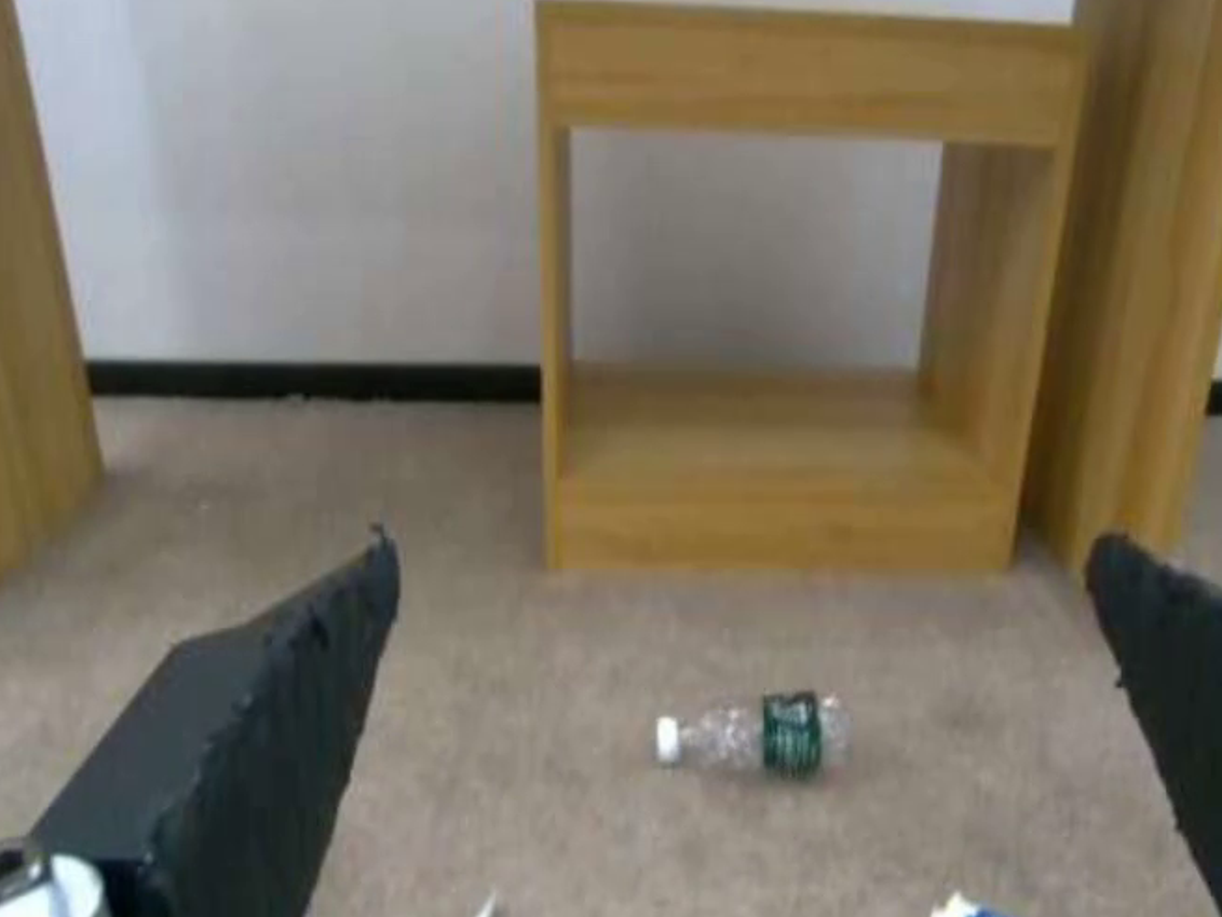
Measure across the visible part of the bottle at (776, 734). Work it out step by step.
Actual span ≈ 17.5 cm
Edges: (654, 734), (848, 734)
Span in pixels = 848 − 654 = 194 px
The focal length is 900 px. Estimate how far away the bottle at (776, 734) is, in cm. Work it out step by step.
Depth = focal length × actual span / span in pixels = 900 × 17.5 / 194 = 81.2 cm
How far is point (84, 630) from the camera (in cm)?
96.4
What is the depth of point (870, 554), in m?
1.106
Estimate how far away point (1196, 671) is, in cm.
10.2
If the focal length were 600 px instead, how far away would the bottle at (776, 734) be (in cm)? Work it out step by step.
Depth = focal length × actual span / span in pixels = 600 × 17.5 / 194 = 54.1 cm
